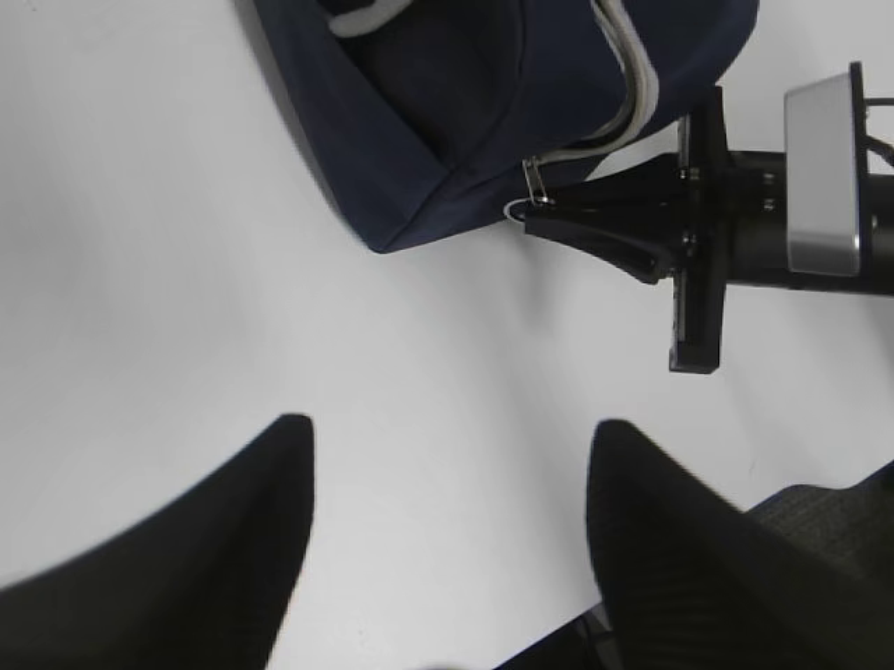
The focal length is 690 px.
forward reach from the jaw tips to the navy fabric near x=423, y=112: 19.0 centimetres.
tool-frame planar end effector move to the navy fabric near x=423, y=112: 1.3 centimetres to the left; 4.8 centimetres up.
